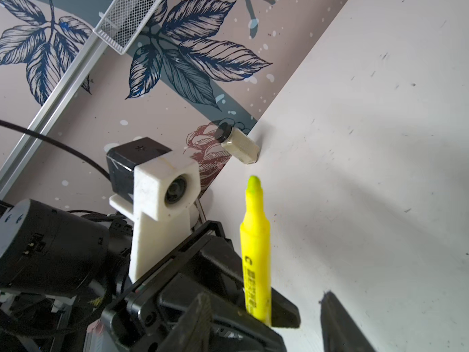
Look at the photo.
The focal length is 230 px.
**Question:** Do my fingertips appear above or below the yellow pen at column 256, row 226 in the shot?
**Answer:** below

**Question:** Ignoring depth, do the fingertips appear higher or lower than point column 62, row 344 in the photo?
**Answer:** higher

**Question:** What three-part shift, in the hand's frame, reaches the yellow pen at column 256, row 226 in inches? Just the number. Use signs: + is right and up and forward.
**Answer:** -0.1, 0.8, 0.9

